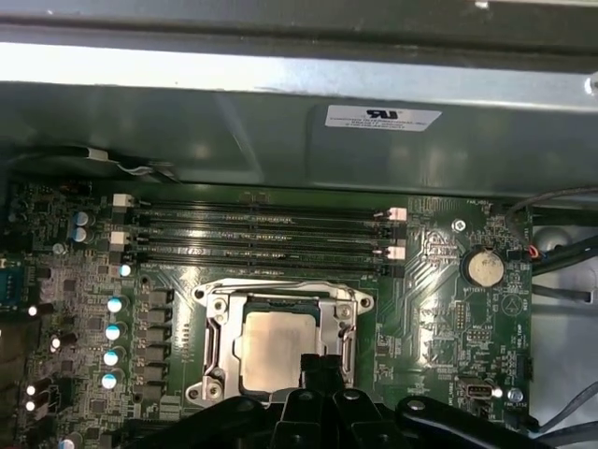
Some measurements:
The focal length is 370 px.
Calculate the distance from the coin battery at (484,267) to the cpu cover at (216,335).
Answer:
6.0 inches
From this vantage point, how far off is the cpu cover at (216,335)?
Answer:
8.0 inches
Depth of the surface at (45,224) from the viewer?
Answer:
8.3 inches
Estimate depth: the surface at (580,297).
Answer:
8.9 inches
The surface at (300,261) nearer to the lens than the surface at (516,17)?
Answer:
nope
